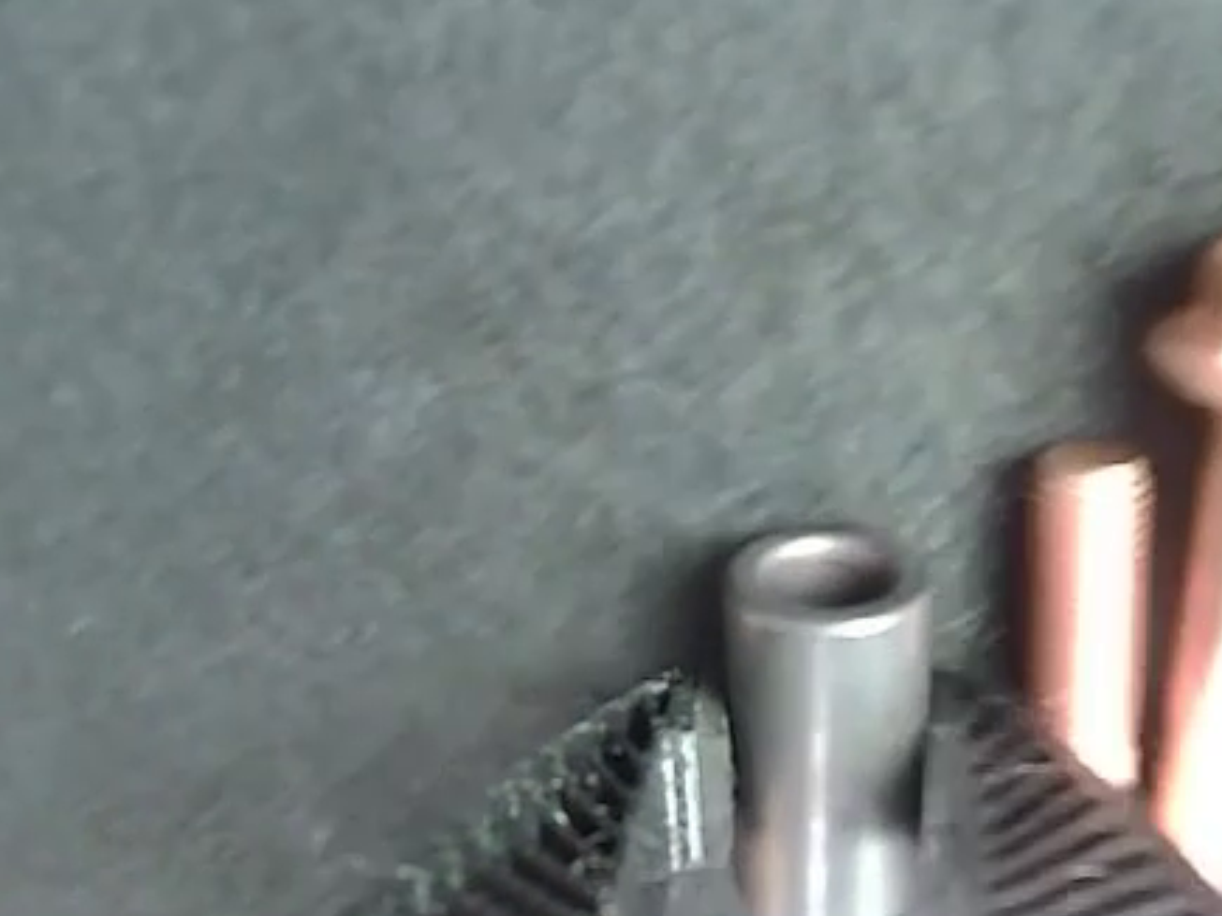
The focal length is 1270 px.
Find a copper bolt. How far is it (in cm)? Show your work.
Pixel: (1094, 487)
Edge pixels: (1031, 611), (1144, 614)
Apparent span = √((1144 - 1031)² + (614 - 611)²) = 113 px
Physical span ≈ 1.1 cm
Depth = focal length · physical span / apparent span = 1270 · 1.1 / 113 = 12.4 cm
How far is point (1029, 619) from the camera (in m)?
0.127
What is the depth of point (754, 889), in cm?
12.3
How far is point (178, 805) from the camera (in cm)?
13.9
